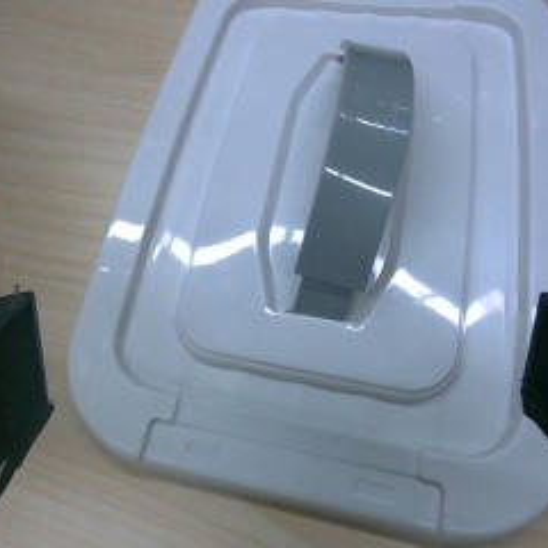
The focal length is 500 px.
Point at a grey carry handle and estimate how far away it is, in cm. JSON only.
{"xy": [361, 167], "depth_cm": 15.9}
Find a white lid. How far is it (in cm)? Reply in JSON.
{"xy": [352, 418], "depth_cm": 16.2}
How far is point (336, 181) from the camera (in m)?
0.160
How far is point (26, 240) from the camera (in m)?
0.210
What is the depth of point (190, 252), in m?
0.194
